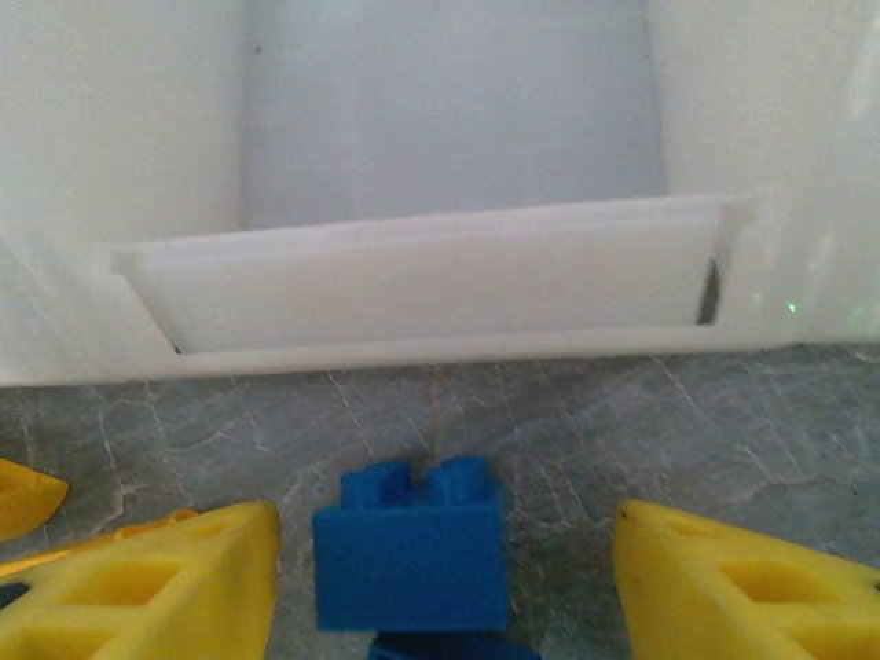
the small blue brick width (inches)	1.3
depth to the small blue brick (inches)	3.4
